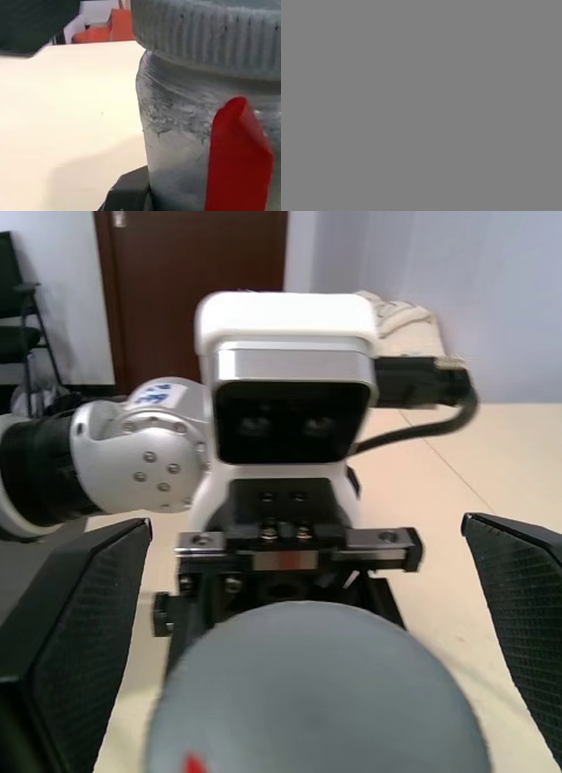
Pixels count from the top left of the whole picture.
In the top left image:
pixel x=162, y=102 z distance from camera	6.8 cm.
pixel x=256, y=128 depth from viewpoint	5.9 cm.
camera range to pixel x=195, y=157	6.5 cm.
